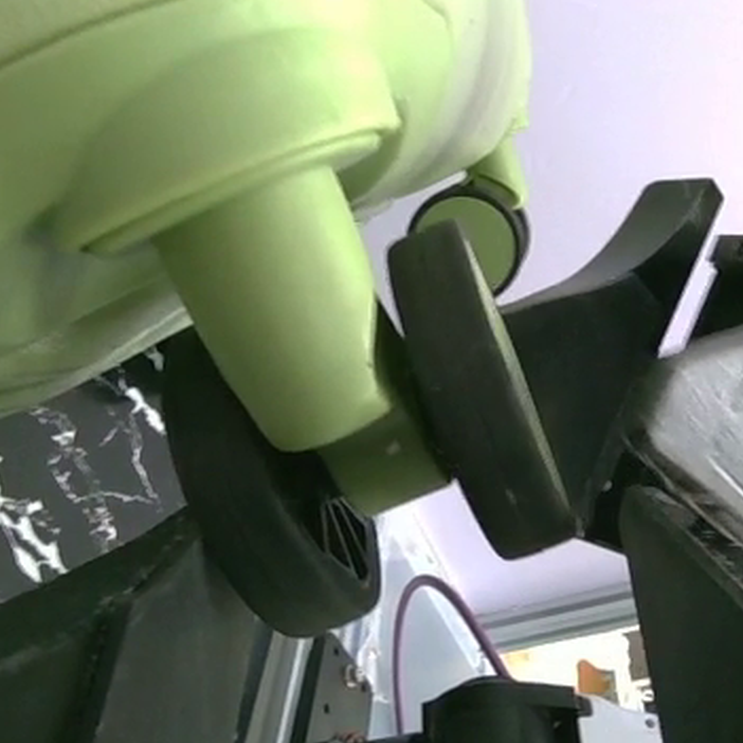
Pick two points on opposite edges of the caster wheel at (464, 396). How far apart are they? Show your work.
Actual size: about 1.3 cm
Opposite edges: (424, 411), (521, 375)
Apparent size = sqrt((521 - 424)^2 + (411 - 375)^2) = 103 px
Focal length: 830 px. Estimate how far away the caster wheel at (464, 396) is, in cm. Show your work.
Depth = focal length * actual size / apparent size = 830 * 1.3 / 103 = 10.5 cm
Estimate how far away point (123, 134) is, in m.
0.080
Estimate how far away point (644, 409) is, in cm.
10.8
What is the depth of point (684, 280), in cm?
20.5
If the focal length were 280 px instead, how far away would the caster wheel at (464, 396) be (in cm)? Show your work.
Depth = focal length * actual size / apparent size = 280 * 1.3 / 103 = 3.5 cm
